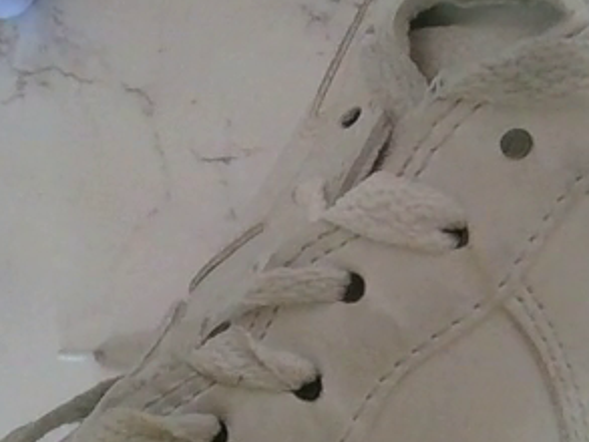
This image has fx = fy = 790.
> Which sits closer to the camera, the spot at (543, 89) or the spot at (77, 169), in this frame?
spot at (543, 89)
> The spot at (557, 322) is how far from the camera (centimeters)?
9.8
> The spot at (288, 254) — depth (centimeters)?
10.2
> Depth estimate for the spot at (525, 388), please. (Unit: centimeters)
9.8
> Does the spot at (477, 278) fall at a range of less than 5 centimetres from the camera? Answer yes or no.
No
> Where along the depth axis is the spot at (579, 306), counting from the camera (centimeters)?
9.8
